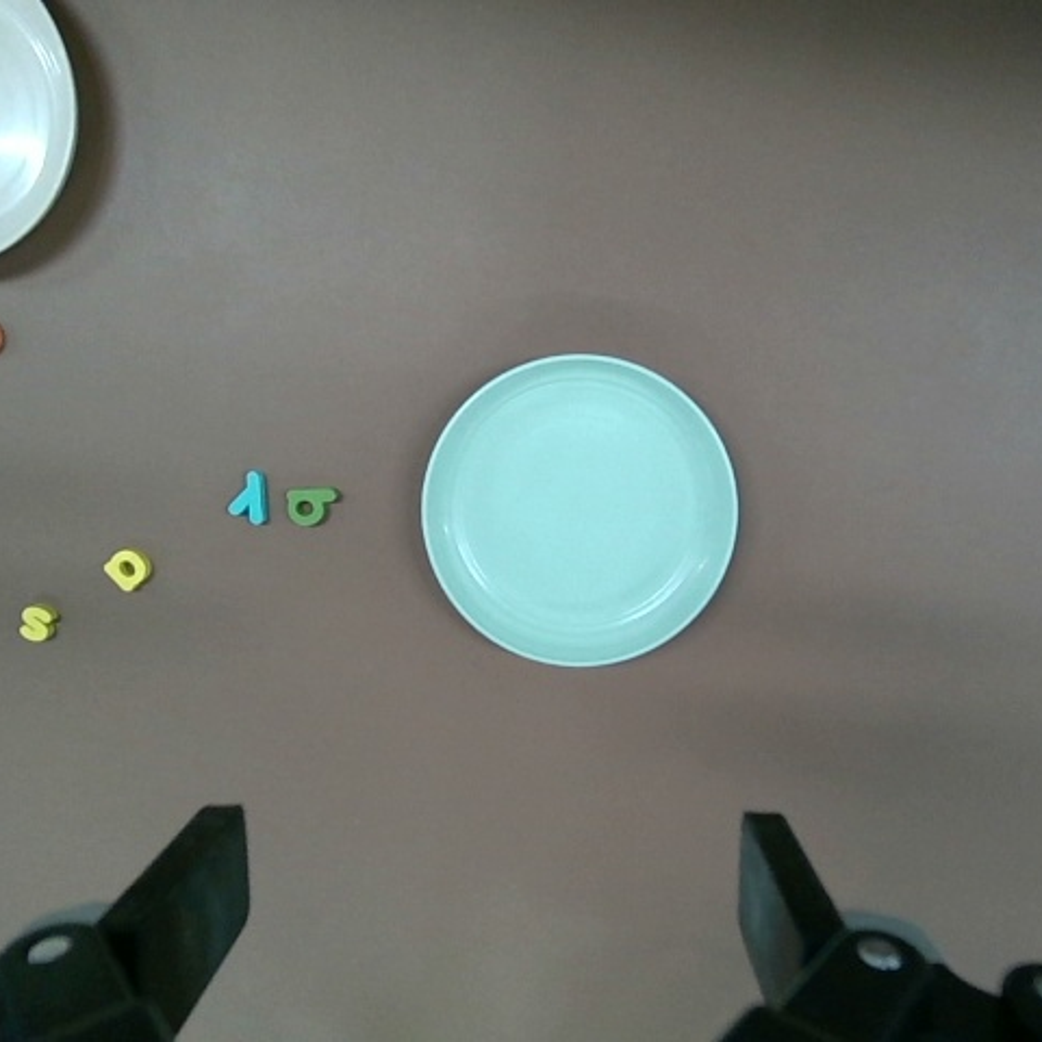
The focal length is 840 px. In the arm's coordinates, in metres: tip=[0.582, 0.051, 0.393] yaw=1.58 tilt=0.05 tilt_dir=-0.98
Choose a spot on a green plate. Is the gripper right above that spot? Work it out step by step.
Green plate: pixel (578, 498)
Spot straight below the gripper: (557, 531)
Error right in the image ≈ 0.014 m
Error up in the image ≈ 0.022 m
Image right, in the arm's axes = (cos(yaw), sin(yaw)) = (cos(1.58), sin(1.58)) = (-0.009, 1.000)
Image up, in the arm's axes = (-sin(yaw), cos(yaw)) = (-1.000, -0.009)
Move = error right * image right + error up * image up = 0.014 * (-0.009, 1.000) + 0.022 * (-1.000, -0.009) = (-0.022, 0.014) m
Goal = tip + move = (0.582, 0.051) + (-0.022, 0.014) = (0.560, 0.065) m
Length of the move = sqrt((-0.022)^2 + 0.014^2) = 0.026 m
Lined up (within 0.02 m)? 0.026 >= 0.02, so no
